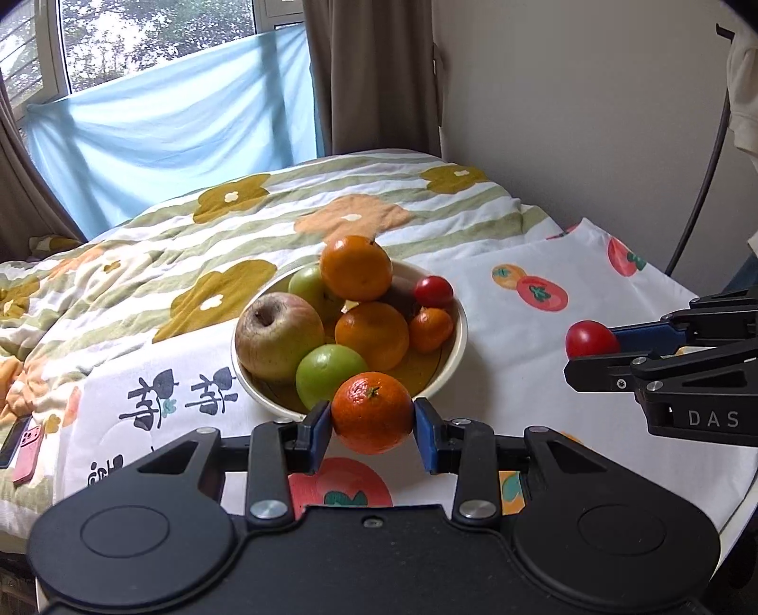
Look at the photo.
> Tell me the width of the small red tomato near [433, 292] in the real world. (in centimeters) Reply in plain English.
In reality, the small red tomato near [433, 292] is 3.5 centimeters wide.
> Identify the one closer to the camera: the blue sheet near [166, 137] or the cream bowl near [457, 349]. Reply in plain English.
Comparing the blue sheet near [166, 137] and the cream bowl near [457, 349], the smaller distance from the camera belongs to the cream bowl.
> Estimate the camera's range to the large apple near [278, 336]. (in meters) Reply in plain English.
The estimated depth of the large apple near [278, 336] from the camera is 0.249 meters.
